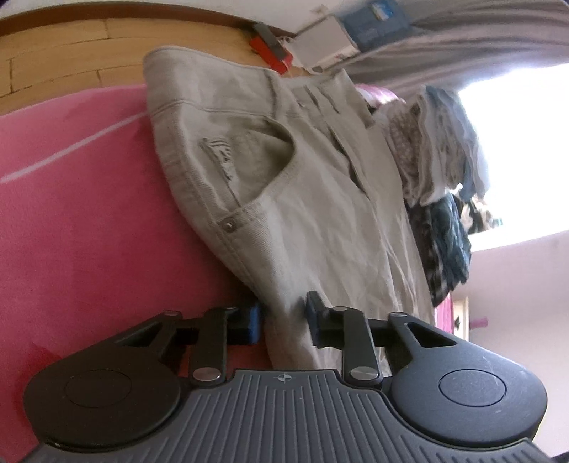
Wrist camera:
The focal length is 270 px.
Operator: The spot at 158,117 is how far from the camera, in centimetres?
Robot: 11.9 cm.
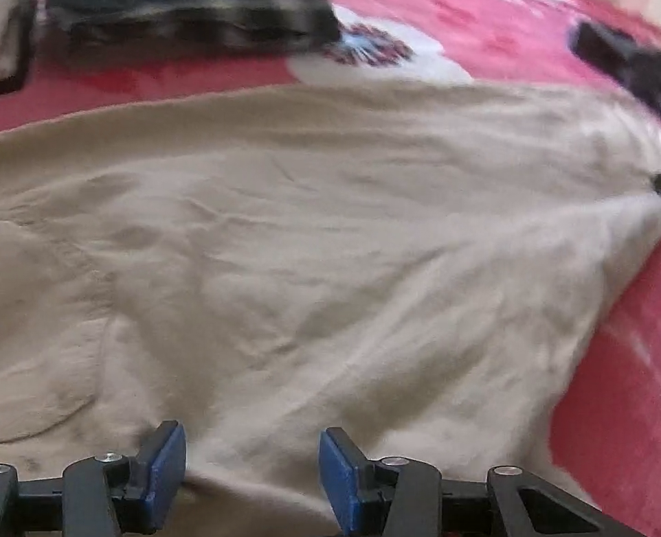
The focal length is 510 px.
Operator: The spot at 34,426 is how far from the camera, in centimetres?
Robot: 13.5 cm.
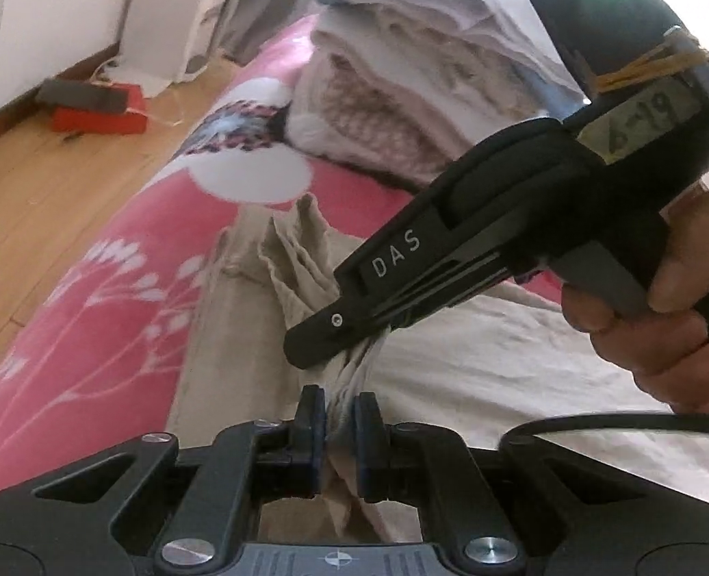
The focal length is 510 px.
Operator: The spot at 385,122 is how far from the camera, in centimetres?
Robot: 41.7 cm.
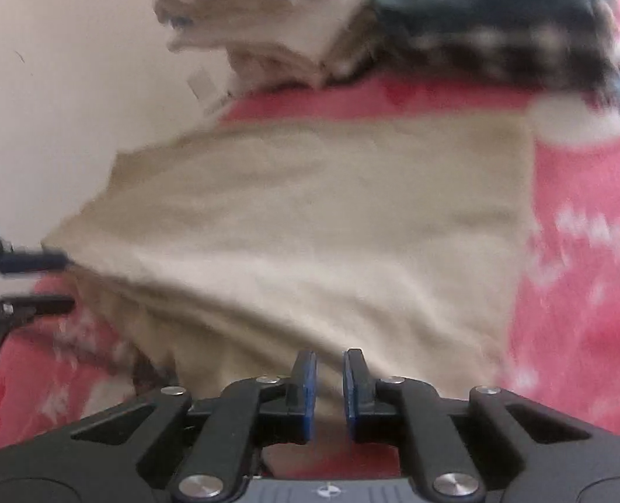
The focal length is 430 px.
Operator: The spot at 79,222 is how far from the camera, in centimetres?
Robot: 42.2 cm.
